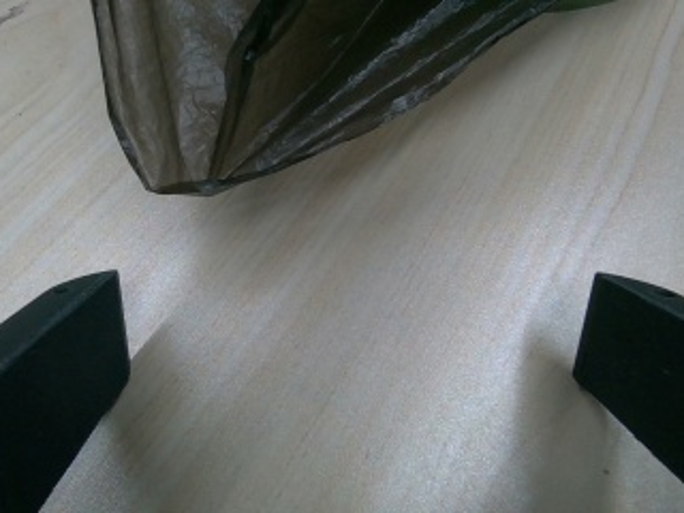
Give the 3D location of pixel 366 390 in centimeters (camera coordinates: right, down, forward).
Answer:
(0.5, 2.8, 9.7)

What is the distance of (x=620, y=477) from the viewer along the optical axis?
0.09 m

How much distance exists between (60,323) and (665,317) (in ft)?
0.29

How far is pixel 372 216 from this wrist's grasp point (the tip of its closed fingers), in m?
0.02

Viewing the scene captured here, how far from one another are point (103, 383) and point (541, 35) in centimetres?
15.5

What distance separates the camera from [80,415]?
67 mm

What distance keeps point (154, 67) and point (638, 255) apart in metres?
0.11

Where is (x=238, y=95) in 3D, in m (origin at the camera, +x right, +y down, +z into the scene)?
(-0.016, -0.025, 0.072)

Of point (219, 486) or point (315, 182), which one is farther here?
point (315, 182)

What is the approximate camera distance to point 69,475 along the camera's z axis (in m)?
0.09

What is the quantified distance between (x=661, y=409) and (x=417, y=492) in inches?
1.71

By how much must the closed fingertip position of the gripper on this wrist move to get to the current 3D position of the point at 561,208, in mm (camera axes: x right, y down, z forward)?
(53, -20, 6)

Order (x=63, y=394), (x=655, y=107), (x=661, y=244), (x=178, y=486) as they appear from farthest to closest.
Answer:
(x=655, y=107) > (x=661, y=244) > (x=178, y=486) > (x=63, y=394)

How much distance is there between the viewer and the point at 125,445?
8.9cm

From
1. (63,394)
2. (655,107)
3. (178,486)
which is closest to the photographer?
(63,394)

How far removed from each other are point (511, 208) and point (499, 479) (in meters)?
0.06

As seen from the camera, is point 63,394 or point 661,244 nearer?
point 63,394

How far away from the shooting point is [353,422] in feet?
0.31

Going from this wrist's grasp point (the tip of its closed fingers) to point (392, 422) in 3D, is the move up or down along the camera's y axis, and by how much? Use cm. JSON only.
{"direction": "down", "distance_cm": 2.6}

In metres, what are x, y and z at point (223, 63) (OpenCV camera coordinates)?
(-0.018, -0.029, 0.069)

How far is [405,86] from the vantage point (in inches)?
3.64

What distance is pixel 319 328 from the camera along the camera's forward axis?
102 millimetres

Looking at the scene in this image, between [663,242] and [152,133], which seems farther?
[663,242]

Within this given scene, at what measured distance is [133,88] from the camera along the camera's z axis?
0.230 feet

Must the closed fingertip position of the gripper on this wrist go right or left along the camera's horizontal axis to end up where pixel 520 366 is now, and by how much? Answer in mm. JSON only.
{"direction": "right", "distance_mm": 36}

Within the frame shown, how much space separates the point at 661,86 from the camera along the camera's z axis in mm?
141

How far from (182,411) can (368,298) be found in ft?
0.15
